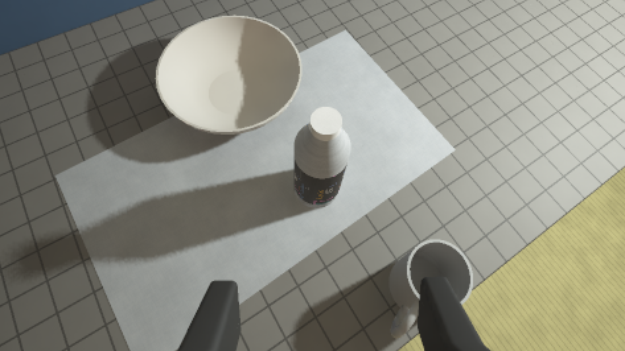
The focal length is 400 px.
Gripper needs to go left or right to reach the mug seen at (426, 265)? right
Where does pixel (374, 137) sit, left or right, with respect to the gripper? right
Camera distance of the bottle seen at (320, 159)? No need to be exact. 39 cm
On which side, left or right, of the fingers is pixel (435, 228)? right
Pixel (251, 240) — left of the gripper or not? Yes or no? yes
